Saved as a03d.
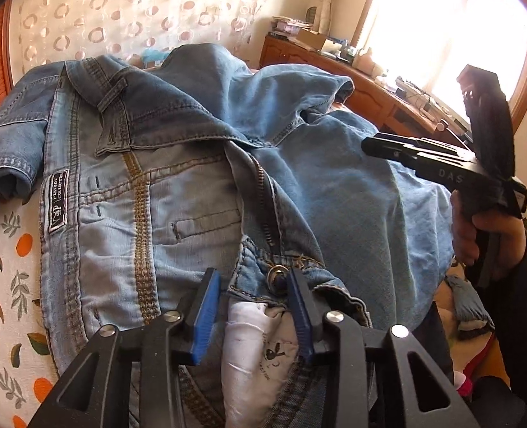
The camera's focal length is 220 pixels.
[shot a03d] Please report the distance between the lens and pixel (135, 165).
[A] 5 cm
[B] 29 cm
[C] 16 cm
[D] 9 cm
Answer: C
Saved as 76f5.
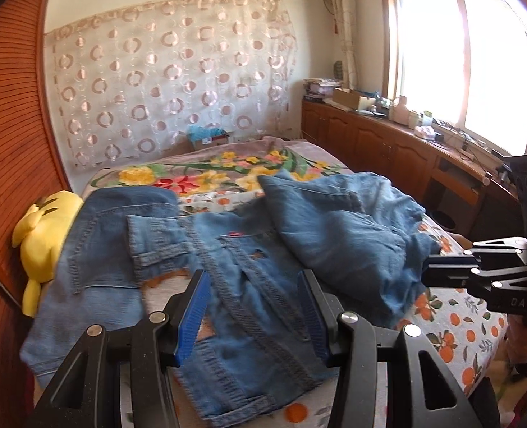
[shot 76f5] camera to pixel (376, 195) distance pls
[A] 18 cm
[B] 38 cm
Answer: B
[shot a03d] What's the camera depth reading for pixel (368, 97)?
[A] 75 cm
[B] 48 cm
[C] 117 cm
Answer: C
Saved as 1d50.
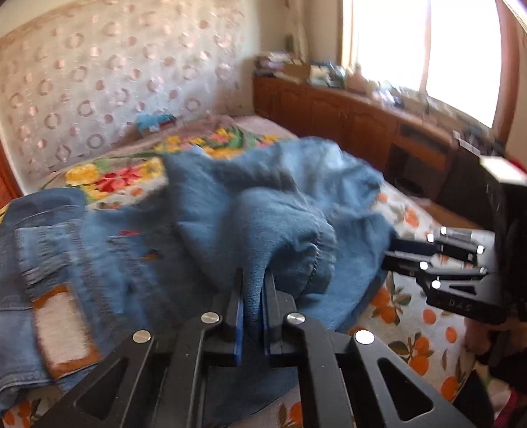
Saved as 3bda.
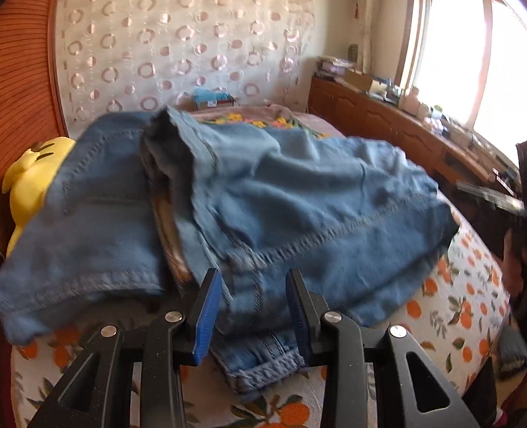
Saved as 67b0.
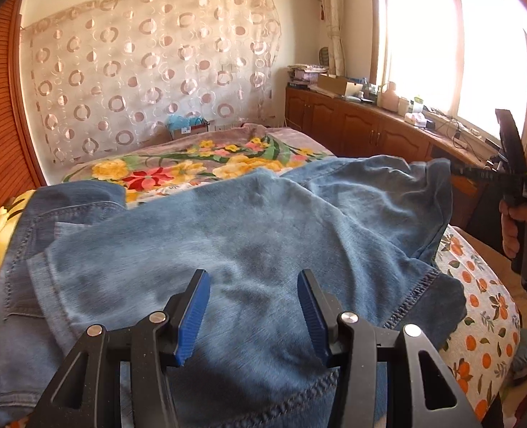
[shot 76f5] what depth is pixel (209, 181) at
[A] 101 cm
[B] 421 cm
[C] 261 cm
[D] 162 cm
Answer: A
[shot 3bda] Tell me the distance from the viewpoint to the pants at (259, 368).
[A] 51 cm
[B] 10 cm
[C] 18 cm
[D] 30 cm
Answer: B
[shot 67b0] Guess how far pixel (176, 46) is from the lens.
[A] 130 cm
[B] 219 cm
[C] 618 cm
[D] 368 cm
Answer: A
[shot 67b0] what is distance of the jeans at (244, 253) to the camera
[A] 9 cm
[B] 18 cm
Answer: B
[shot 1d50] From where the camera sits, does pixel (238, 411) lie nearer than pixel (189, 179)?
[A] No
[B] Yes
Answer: B
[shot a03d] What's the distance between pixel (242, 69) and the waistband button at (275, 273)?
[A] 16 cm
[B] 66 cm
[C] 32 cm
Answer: C
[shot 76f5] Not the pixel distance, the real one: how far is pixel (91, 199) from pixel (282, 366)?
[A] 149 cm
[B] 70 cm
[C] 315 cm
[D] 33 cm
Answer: D
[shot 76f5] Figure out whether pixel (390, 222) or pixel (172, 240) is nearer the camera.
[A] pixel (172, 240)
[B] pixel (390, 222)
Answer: A
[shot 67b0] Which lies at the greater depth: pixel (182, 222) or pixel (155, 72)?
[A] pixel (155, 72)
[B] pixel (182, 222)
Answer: A
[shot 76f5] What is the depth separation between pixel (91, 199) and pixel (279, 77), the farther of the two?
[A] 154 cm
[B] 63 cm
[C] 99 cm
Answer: A
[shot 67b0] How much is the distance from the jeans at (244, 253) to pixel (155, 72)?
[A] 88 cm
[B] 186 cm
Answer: B
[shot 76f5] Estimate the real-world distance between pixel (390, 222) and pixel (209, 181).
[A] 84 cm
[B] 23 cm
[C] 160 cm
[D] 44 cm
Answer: A
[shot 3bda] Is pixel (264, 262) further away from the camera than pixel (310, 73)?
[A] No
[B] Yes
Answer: A
